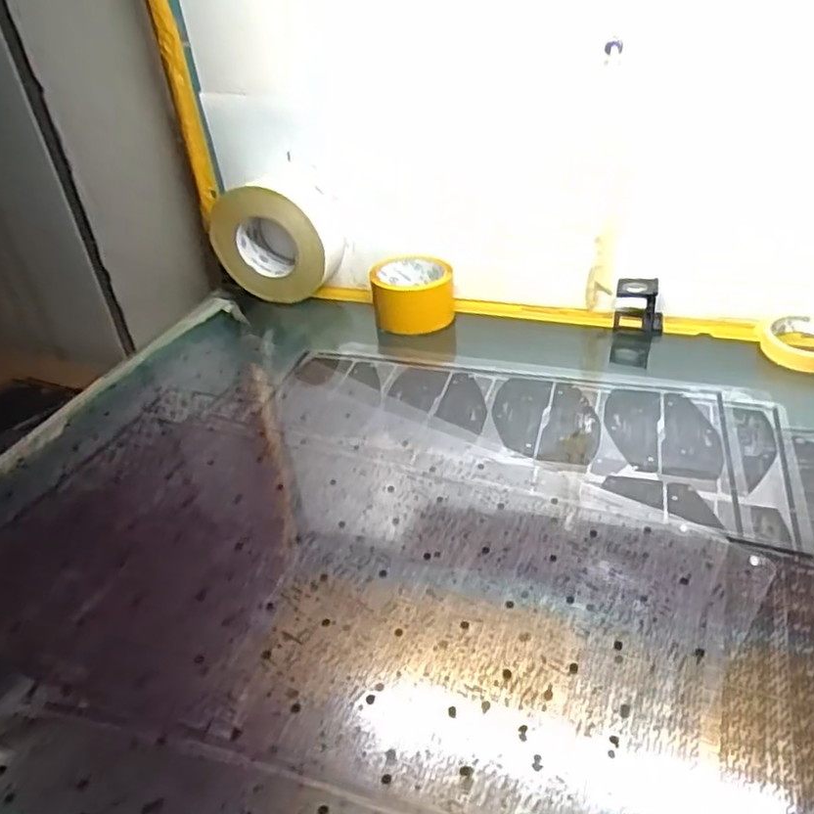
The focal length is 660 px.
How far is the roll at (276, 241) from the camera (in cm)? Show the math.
Edges: (209, 241), (345, 241)
Physical size ~ 16.1 cm
Apparent size = 345 - 209 = 136 px
Distance from the camera = focal length * physical size / apparent size = 660 * 16.1 / 136 = 78.1 cm
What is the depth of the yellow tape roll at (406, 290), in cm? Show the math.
Edges: (371, 297), (454, 297)
Physical size ~ 9.7 cm
Apparent size = 454 - 371 = 83 px
Distance from the camera = focal length * physical size / apparent size = 660 * 9.7 / 83 = 77.1 cm
